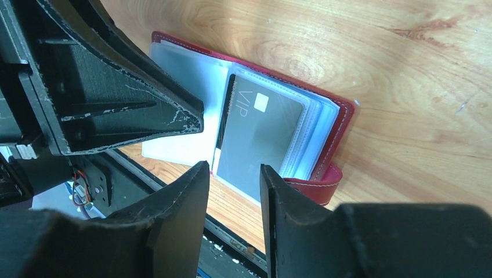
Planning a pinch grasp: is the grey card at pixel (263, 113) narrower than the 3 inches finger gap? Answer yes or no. Yes
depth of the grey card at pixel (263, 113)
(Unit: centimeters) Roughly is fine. Somewhere near 16 centimeters.
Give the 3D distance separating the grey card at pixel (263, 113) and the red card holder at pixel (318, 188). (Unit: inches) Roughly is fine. About 2 inches.
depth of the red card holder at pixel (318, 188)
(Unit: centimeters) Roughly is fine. Looks like 14 centimeters.
